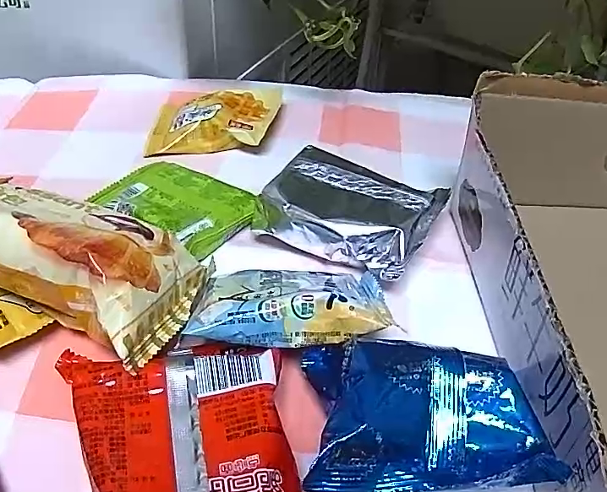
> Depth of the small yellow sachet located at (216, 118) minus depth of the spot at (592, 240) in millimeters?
61
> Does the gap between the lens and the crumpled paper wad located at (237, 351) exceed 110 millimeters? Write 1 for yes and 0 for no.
no crumpled paper wad visible
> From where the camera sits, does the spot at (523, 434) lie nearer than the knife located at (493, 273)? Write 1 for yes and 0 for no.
no knife visible
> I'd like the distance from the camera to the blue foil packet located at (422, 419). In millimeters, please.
195
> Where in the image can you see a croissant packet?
(68, 259)
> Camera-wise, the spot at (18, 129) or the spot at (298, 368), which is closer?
spot at (298, 368)
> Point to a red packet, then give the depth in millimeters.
(187, 461), 204 millimeters
